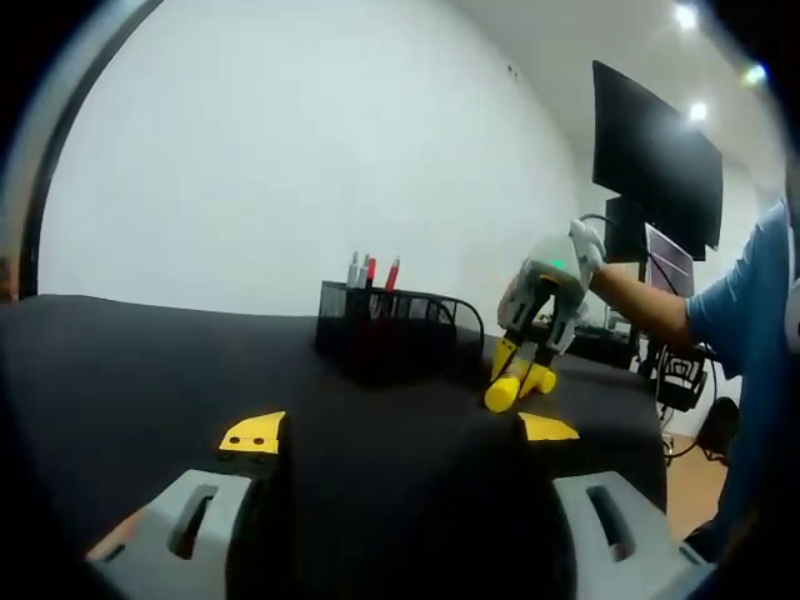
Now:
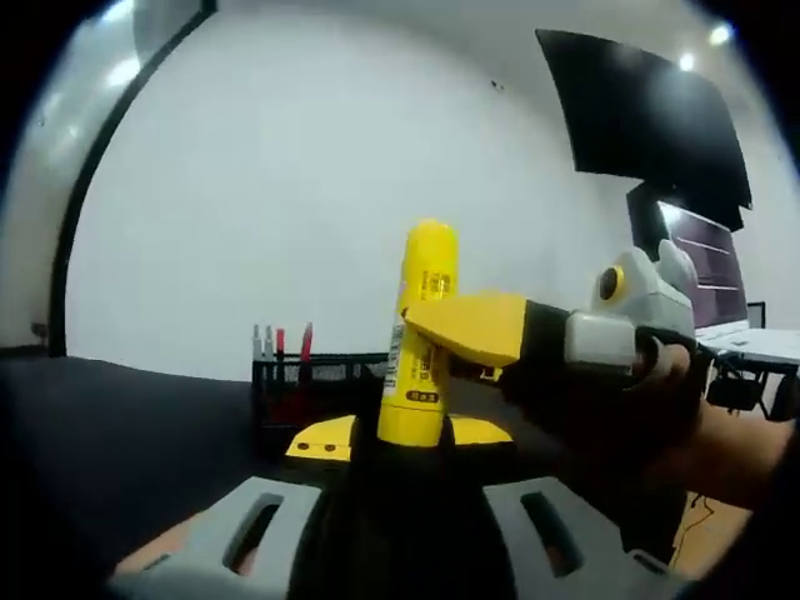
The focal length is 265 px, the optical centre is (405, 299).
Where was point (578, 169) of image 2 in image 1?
[593, 180]
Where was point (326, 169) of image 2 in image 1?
[362, 114]
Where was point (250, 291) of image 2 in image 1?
[273, 221]
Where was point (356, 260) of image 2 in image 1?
[377, 206]
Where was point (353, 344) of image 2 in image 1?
hidden
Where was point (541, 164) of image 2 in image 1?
[535, 153]
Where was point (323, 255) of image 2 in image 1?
[348, 196]
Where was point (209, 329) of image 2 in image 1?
[222, 257]
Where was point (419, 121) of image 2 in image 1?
[445, 91]
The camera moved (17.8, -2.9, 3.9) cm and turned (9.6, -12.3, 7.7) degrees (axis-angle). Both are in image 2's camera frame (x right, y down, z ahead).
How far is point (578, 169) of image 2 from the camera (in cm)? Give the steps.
Same point in image 1: (593, 180)
Lens distortion: too large to triangulate
Depth by eye ≈ 35.2 cm
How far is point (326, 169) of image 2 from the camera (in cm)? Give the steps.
Same point in image 1: (362, 114)
Lens distortion: too large to triangulate
Depth by eye ≈ 65.5 cm
